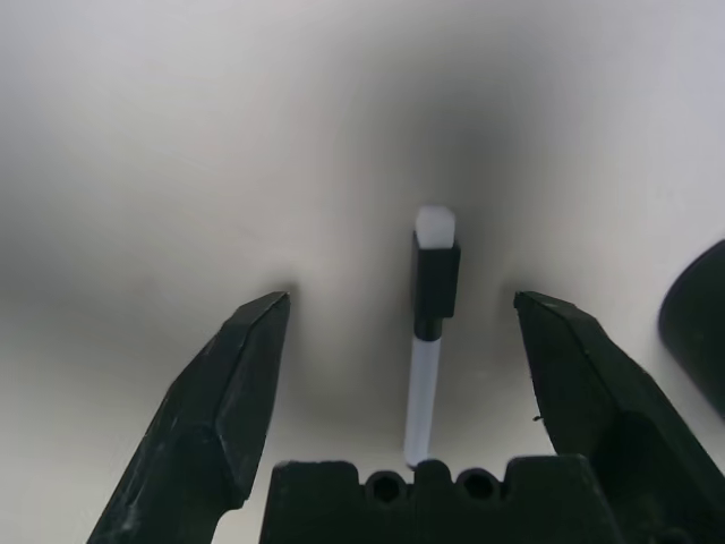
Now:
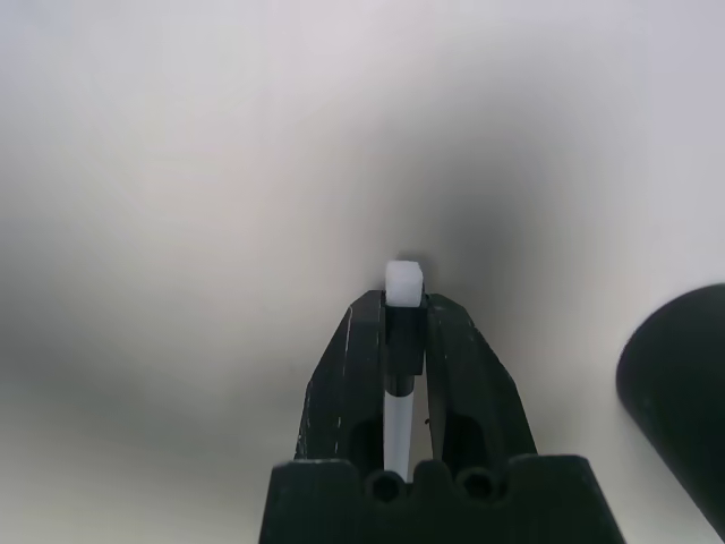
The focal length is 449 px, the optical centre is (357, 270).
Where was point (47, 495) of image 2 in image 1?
[49, 400]
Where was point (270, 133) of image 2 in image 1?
out of view
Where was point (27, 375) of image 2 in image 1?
[19, 272]
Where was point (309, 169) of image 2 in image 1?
[366, 29]
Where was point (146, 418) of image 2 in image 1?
[156, 324]
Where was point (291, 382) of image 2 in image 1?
[320, 290]
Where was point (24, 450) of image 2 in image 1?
[21, 353]
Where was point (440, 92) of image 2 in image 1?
out of view
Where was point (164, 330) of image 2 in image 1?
[179, 225]
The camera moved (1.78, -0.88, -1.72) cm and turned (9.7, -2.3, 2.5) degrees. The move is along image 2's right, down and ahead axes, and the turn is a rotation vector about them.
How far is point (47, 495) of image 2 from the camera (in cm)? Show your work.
In image 1: (49, 400)
Lens distortion: small
With the camera's turn undone = (49, 400) rotated by (-9.7, 2.3, -2.5) degrees = (63, 497)
Parallax in x = 63 - 47 = 16 px
Pixels from centre = 63 - 357 = -294 px
Depth = (focal length · move right - pixels from centre · move ahead) / parallax = (449 · 1.78 - (-294) · (-1.72)) / 16 = (799.22 - 505.68) / 16 = 293.54 / 16 = 18.3 cm
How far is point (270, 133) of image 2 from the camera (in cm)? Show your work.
In image 1: out of view, so can't triangulate
Estimated depth ≈ 12.3 cm
